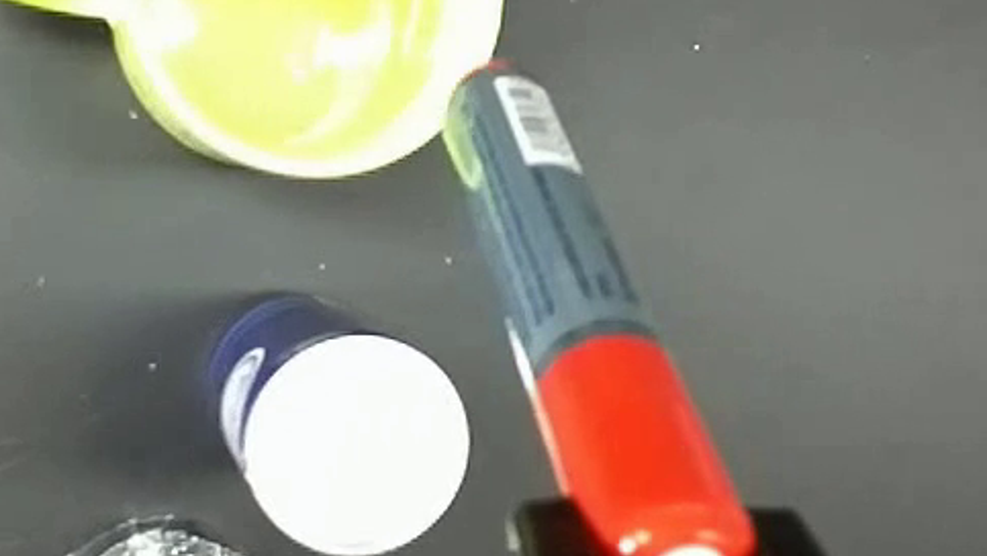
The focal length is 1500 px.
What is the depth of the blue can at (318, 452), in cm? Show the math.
Actual size ≈ 5.1 cm
Opposite edges: (280, 529), (378, 334)
Size in pixels = sqrt((378 - 280)^2 + (529 - 334)^2) = 218 px
Depth = focal length * actual size / size in pixels = 1500 * 5.1 / 218 = 35.1 cm
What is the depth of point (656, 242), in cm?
47.1
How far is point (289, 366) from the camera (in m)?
0.34
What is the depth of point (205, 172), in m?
0.43
